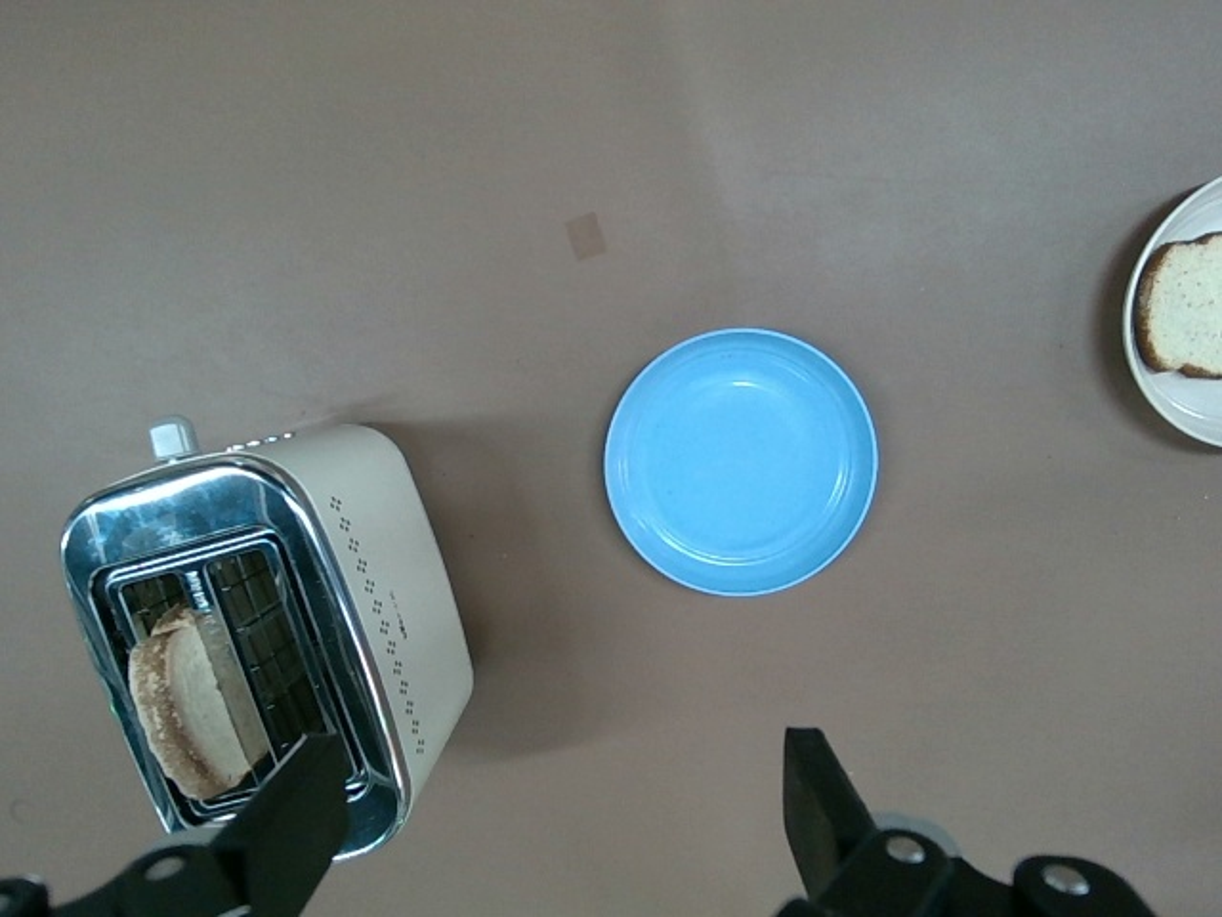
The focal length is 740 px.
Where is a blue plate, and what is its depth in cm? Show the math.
Location: (741, 459)
Endpoints: (604, 463), (879, 463)
Span in pixels = 879 - 604 = 275 px
Physical span: about 20.3 cm
Depth = focal length * physical span / span in pixels = 740 * 20.3 / 275 = 54.6 cm
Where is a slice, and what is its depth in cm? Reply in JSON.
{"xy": [1188, 308], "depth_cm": 52.1}
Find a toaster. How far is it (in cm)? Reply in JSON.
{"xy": [394, 574], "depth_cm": 47.8}
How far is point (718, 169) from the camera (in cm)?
53.4
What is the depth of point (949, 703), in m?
0.591
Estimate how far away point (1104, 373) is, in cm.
54.5
